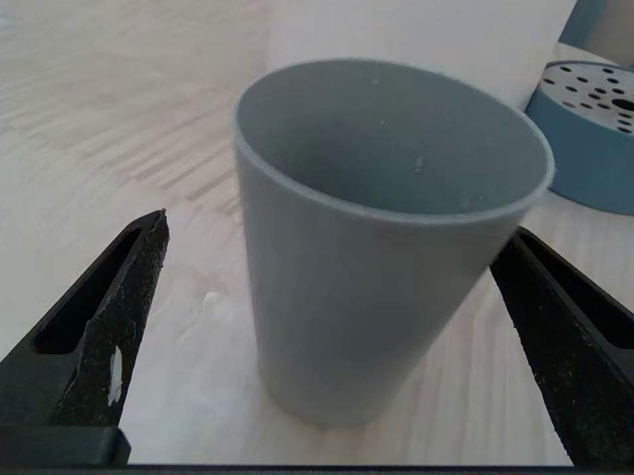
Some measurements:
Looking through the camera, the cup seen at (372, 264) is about 10 centimeters away.
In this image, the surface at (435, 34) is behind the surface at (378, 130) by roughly 12 centimeters.
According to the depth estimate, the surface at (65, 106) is 36 centimeters from the camera.
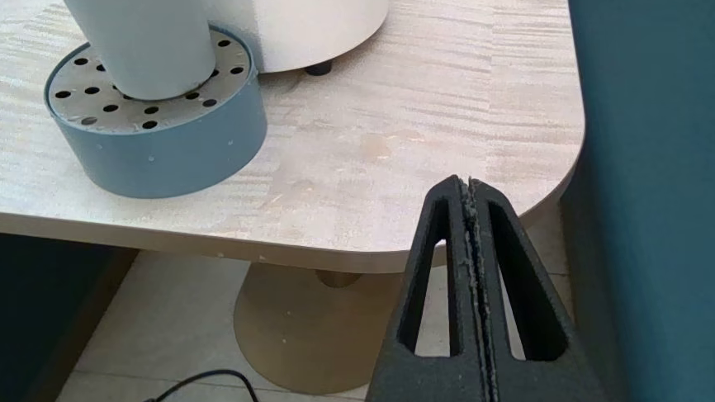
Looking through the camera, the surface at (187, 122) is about 31 centimeters away.
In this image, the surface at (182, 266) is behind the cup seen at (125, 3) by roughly 94 centimeters.
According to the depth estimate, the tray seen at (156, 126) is 30 centimeters from the camera.
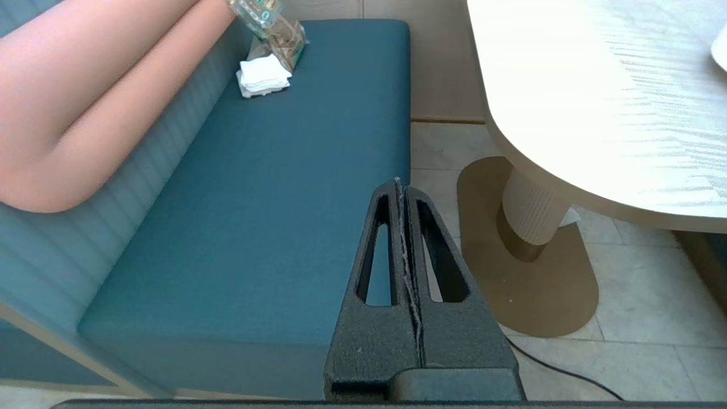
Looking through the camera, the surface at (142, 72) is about 68 centimeters away.
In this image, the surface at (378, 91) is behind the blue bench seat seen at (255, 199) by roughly 27 centimeters.
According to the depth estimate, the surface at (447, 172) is 148 centimeters from the camera.
